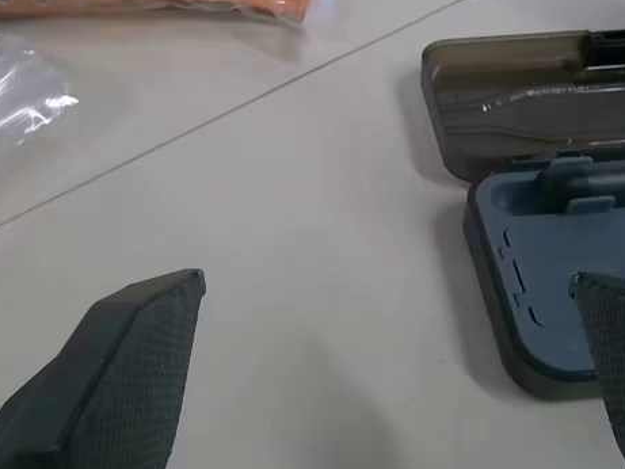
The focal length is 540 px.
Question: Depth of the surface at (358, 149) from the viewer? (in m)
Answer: approximately 0.210m

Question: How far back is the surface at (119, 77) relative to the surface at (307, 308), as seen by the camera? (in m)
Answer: approximately 0.092m

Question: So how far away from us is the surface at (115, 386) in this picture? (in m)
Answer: approximately 0.066m

